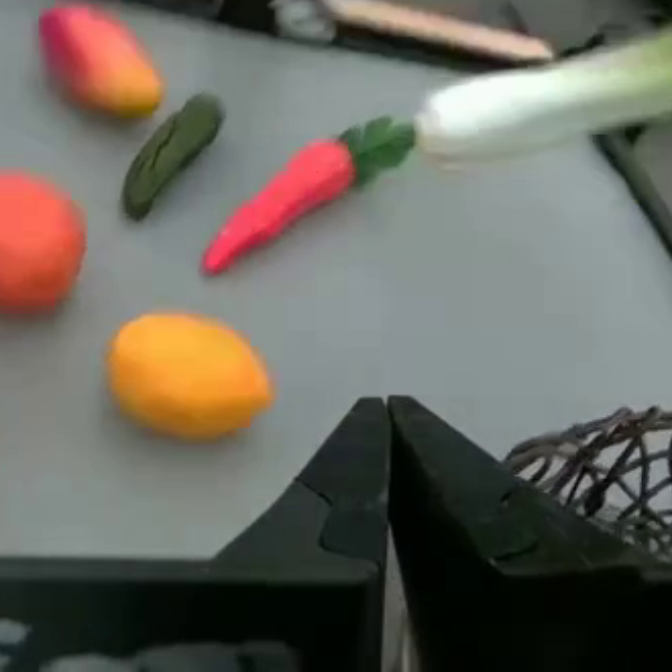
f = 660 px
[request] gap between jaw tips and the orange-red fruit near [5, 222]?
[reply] Approximately 26.3 centimeters
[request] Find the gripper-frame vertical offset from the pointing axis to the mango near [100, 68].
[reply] 5.2 centimeters up
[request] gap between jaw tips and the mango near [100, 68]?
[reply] Approximately 42.7 centimeters
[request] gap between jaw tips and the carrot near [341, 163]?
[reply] Approximately 37.2 centimeters
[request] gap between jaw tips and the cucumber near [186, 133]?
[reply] Approximately 38.7 centimeters
